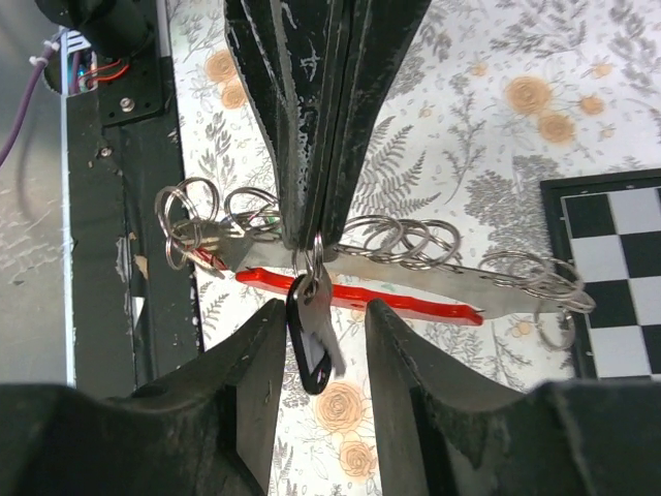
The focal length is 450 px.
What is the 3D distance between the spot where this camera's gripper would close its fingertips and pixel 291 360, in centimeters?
24.5

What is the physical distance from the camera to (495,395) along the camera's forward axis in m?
0.070

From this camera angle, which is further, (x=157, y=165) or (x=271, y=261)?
(x=157, y=165)

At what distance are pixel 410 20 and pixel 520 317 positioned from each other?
31.5 centimetres

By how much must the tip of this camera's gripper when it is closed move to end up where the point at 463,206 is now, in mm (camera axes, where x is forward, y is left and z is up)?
(245, -118, 57)

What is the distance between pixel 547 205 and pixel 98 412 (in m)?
0.387

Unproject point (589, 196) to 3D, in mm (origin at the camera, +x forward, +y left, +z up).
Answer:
(362, -210, 41)

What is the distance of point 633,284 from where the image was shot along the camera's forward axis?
33.9 centimetres

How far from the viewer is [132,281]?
0.417 meters

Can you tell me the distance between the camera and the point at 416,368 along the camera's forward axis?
8.6 cm

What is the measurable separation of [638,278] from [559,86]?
7.39 inches

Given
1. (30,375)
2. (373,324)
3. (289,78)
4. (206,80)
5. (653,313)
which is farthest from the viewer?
(206,80)

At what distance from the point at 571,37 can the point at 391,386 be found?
456mm

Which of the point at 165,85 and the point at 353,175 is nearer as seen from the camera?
the point at 353,175

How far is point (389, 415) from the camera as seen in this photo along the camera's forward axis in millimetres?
92

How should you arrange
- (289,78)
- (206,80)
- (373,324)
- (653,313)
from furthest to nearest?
(206,80)
(653,313)
(373,324)
(289,78)

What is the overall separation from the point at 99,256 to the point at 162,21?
0.888ft

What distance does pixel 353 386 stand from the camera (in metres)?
0.368

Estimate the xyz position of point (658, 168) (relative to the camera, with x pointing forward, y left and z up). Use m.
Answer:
(0.359, -0.264, 0.064)

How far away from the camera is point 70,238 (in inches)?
17.23

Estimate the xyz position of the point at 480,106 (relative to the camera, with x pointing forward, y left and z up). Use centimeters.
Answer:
(41.6, -13.9, 13.1)

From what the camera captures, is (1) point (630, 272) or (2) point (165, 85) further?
(2) point (165, 85)

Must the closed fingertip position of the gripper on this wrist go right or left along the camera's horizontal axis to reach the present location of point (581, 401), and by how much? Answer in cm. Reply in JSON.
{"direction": "right", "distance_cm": 2.1}

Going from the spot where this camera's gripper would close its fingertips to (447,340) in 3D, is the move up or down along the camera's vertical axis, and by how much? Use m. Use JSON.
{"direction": "down", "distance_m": 0.056}

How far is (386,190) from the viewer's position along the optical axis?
0.408 m

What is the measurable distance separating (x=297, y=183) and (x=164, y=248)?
1.103 ft

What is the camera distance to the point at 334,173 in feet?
0.390
